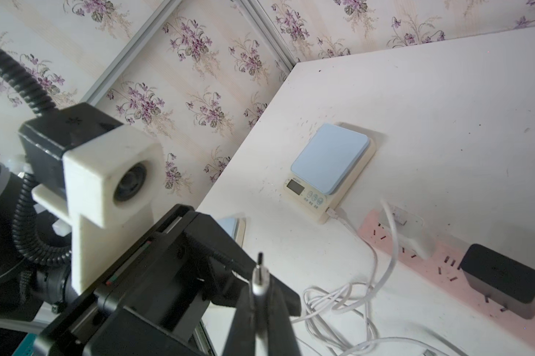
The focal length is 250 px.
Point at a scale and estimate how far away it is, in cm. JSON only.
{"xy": [332, 161], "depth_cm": 45.9}
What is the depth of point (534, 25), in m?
0.41
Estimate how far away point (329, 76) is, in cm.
67.2
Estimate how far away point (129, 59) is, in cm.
62.6
